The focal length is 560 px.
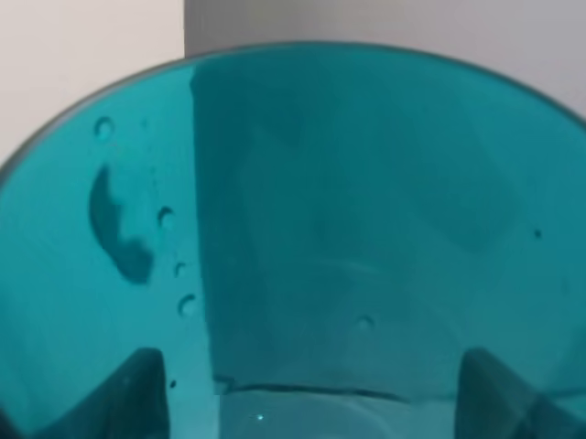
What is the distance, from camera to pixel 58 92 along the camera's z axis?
283mm
